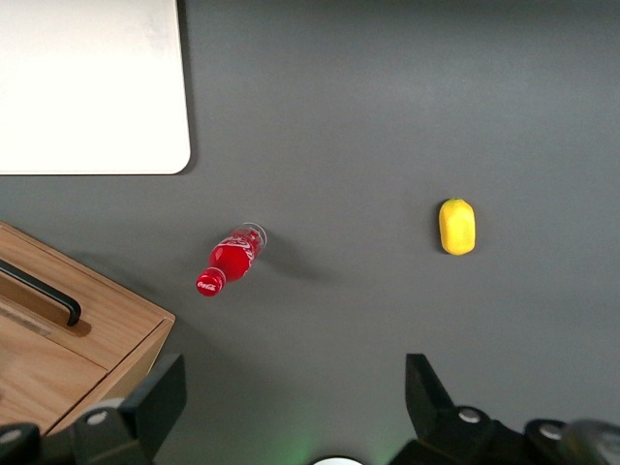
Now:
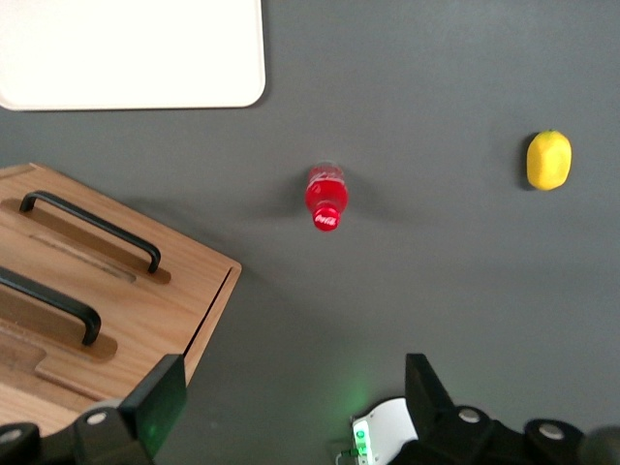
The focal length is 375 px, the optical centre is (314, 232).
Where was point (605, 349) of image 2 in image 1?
[547, 416]
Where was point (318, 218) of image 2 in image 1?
[199, 284]
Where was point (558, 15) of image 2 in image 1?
[455, 94]
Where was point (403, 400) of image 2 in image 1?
[341, 458]
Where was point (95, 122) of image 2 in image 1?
[46, 185]
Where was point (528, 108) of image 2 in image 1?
[437, 176]
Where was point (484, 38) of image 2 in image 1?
[388, 113]
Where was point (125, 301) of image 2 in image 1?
[29, 354]
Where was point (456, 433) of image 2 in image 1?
on the gripper
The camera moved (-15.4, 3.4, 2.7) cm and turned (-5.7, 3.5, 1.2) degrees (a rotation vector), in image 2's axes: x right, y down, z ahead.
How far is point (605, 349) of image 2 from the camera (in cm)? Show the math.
Match in image 1: (547, 416)
Lens distortion: small
With the camera's turn undone = (547, 416) rotated by (5.7, -3.5, -1.2) degrees = (511, 362)
Disparity in x = 511 - 605 = -94 px
Pixels from centre = 511 - 314 = 197 px
Depth = (focal length × move right - pixels from centre × move ahead) / disparity = (375 × (-15.4) - 197 × 2.7) / (-94) = (-5775 - 531.9) / (-94) = -6306.9 / (-94) = 67.1 cm
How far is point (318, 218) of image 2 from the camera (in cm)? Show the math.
Match in image 1: (199, 284)
Lens distortion: small
With the camera's turn undone = (199, 284) rotated by (5.7, -3.5, -1.2) degrees = (175, 250)
Disparity in x = 175 - 318 = -143 px
Pixels from centre = 175 - 314 = -139 px
Depth = (focal length × move right - pixels from centre × move ahead) / disparity = (375 × (-15.4) - (-139) × 2.7) / (-143) = (-5775 - (-375.3)) / (-143) = -5399.7 / (-143) = 37.8 cm
